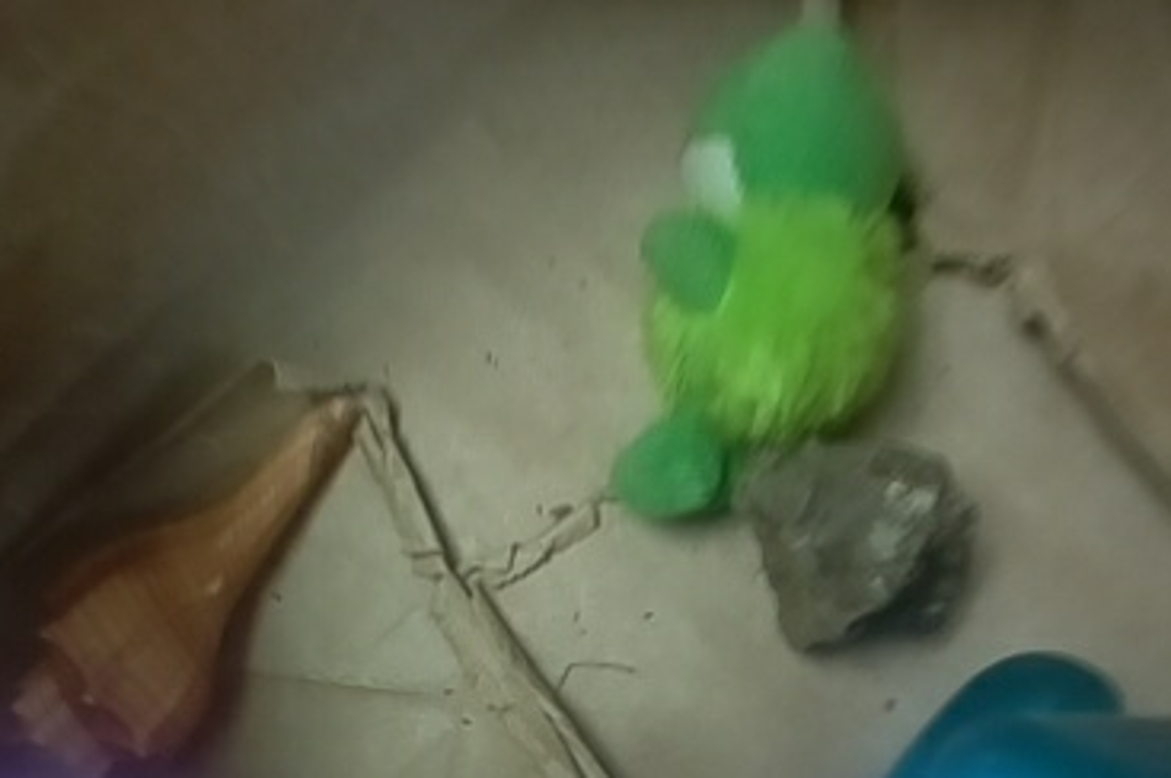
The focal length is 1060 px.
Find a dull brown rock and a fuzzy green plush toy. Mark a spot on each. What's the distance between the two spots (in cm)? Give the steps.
Dull brown rock: pixel (863, 546), depth ≈ 15.0 cm
Fuzzy green plush toy: pixel (783, 275), depth ≈ 15.3 cm
Offset in the image plane ≈ 4.1 cm
Depth offset = 15.3 - 15.0 = 0.3 cm
Straight-line distance = √(offset in the image plane² + depth offset²) = √(4.1² + 0.3²) = 4.1 cm
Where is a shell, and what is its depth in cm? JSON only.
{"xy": [177, 597], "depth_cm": 18.3}
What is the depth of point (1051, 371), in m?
0.178
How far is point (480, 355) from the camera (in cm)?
20.2
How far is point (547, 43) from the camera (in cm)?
20.6
